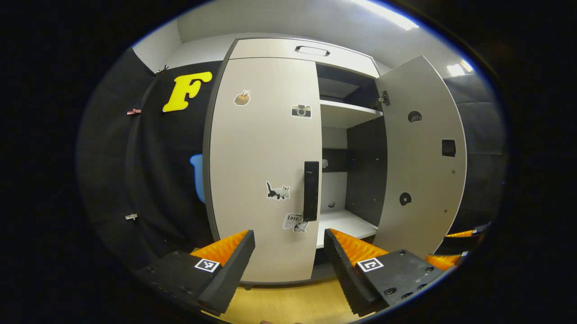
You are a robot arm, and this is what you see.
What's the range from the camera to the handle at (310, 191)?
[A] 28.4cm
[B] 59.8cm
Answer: A
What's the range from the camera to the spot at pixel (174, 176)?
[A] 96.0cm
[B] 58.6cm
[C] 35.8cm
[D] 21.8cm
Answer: B
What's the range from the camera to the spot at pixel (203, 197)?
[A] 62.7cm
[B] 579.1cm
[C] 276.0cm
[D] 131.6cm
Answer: A
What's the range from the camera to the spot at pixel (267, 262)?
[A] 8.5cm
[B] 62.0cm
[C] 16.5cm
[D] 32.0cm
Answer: D
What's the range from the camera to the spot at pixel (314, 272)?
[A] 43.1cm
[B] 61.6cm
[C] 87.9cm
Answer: A
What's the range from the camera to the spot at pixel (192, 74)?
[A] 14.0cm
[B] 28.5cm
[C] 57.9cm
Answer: C
